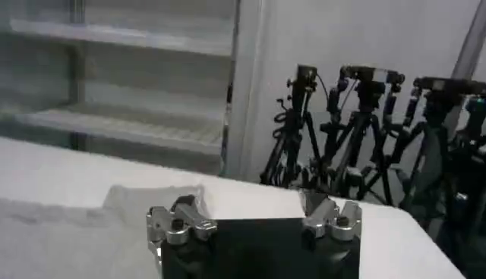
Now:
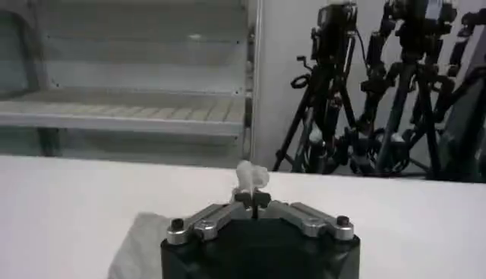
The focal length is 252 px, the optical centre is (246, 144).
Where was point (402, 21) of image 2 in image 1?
[359, 81]
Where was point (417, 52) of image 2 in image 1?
[368, 105]
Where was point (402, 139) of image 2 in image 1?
[359, 174]
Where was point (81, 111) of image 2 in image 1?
[106, 123]
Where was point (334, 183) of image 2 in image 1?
[252, 187]
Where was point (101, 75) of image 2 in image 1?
[125, 96]
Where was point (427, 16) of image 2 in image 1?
[374, 79]
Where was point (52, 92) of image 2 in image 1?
[86, 105]
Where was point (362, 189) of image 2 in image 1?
[267, 192]
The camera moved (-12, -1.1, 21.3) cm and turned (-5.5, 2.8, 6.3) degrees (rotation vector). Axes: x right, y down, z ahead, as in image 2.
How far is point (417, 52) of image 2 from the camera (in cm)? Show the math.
Match in image 1: (368, 105)
Lens distortion: small
With the camera's turn undone = (368, 105) rotated by (5.5, -2.8, -6.3) degrees = (349, 68)
Parallax in x = 349 − 417 = -68 px
Pixels from centre = 349 − 246 = 103 px
Depth = (focal length × move right − pixels from centre × move ahead) ÷ parallax = (252 × (-12) − 103 × 21.3) ÷ (-68) = (-3024 − 2193.9) ÷ (-68) = -5217.9 ÷ (-68) = 76.7 cm
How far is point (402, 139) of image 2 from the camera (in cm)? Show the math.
Match in image 1: (359, 174)
Lens distortion: small
With the camera's turn undone = (359, 174) rotated by (5.5, -2.8, -6.3) degrees = (345, 138)
Parallax in x = 345 − 402 = -57 px
Pixels from centre = 345 − 246 = 99 px
Depth = (focal length × move right − pixels from centre × move ahead) ÷ parallax = (252 × (-12) − 99 × 21.3) ÷ (-57) = (-3024 − 2108.7) ÷ (-57) = -5132.7 ÷ (-57) = 90.0 cm
